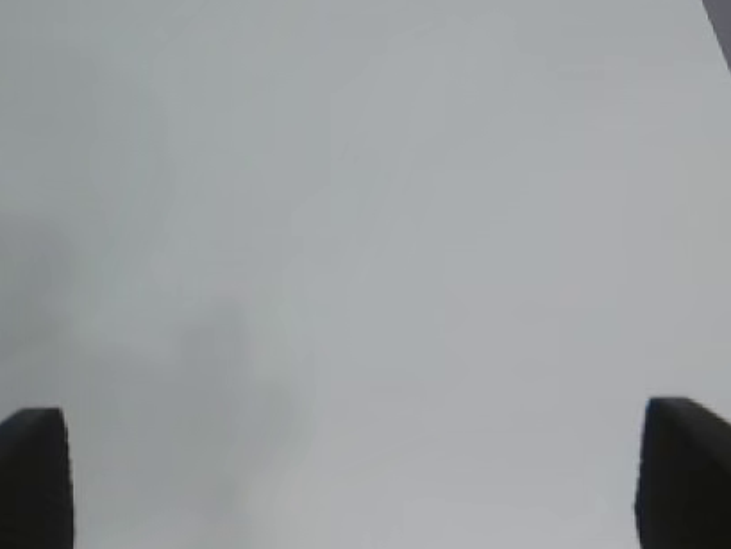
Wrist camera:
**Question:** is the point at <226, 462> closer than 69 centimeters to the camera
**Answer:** Yes.

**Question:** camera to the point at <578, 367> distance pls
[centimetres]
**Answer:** Approximately 40.0 centimeters.

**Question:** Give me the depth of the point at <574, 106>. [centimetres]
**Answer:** Approximately 49.7 centimeters.

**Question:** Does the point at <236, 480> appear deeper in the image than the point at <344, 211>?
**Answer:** No.

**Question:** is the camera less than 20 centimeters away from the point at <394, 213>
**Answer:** No.

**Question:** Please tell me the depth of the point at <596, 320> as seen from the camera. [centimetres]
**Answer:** Approximately 41.5 centimeters.

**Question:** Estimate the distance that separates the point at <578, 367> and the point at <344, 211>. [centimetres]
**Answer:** Approximately 13.4 centimeters.

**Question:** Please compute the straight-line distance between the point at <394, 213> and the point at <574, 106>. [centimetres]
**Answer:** Approximately 12.5 centimeters.

